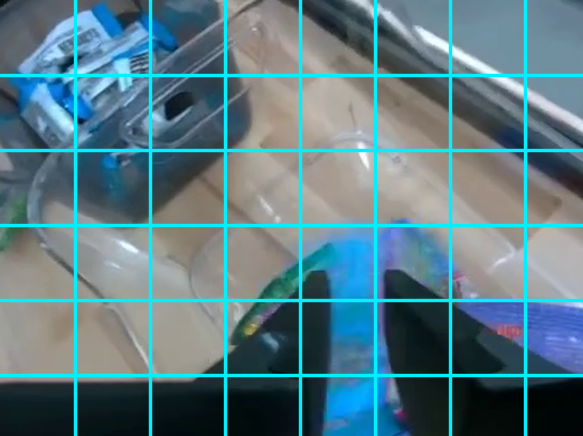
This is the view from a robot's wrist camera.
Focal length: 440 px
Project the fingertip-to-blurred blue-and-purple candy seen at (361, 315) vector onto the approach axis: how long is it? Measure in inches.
About 3.2 inches
